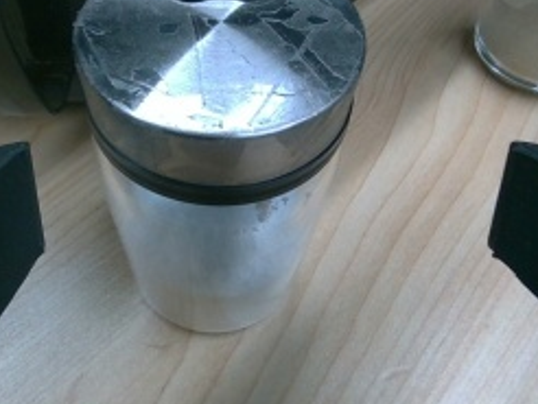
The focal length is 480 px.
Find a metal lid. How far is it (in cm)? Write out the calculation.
Location: (219, 40)
Edges: (79, 65), (361, 65)
Apparent size = 361 - 79 = 282 px
Physical size ≈ 4.9 cm
Depth = focal length × physical size / apparent size = 480 × 4.9 / 282 = 8.3 cm
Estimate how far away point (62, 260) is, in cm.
16.4
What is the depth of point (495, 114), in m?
0.214
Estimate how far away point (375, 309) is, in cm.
15.7
